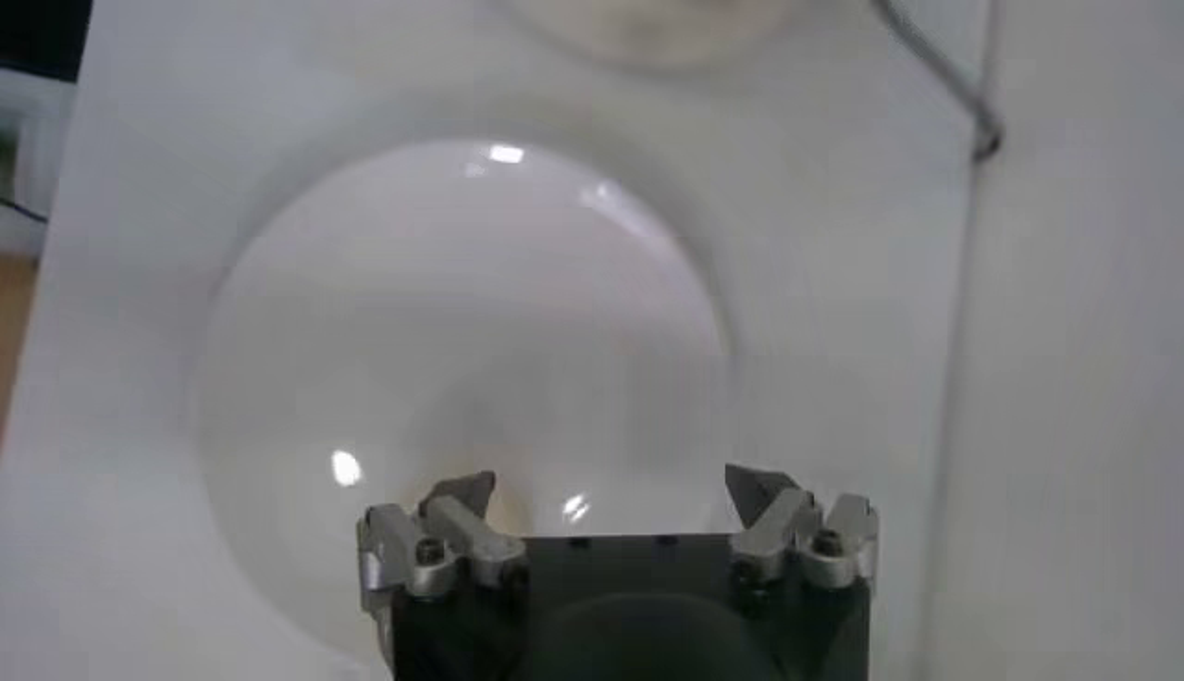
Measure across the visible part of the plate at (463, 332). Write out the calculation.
Actual span ≈ 30.9 cm
Edges: (203, 467), (702, 286)
Span in pixels = √((702 - 203)² + (467 - 286)²) = 531 px
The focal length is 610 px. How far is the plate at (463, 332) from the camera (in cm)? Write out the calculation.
Depth = focal length · actual span / span in pixels = 610 · 30.9 / 531 = 35.5 cm
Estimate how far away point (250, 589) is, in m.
0.35
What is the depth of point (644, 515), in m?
0.40
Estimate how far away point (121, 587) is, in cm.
33.8
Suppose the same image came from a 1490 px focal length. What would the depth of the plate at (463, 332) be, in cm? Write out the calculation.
Depth = focal length · actual span / span in pixels = 1490 · 30.9 / 531 = 86.7 cm
